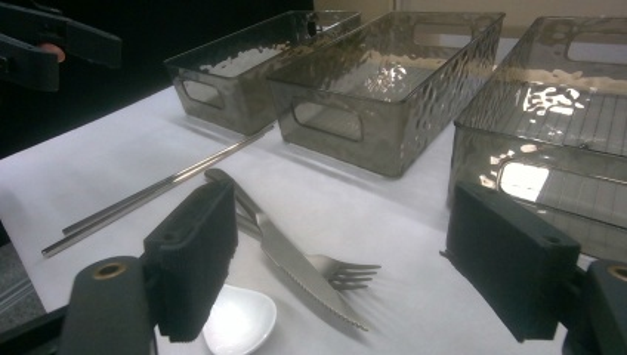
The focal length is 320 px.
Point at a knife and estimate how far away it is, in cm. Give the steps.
Position in the image: (281, 252)
Edges: (273, 262), (293, 244)
Size in pixels = √((293 - 273)² + (262 - 244)²) = 27 px
Real size ≈ 2.0 cm
Depth = focal length · real size / size in pixels = 320 · 2.0 / 27 = 23.7 cm
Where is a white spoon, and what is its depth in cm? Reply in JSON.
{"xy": [243, 317], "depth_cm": 20.8}
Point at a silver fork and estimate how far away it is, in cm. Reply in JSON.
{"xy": [346, 275], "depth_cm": 22.0}
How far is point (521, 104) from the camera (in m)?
0.357
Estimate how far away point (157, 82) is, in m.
0.694
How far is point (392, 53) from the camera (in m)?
0.492
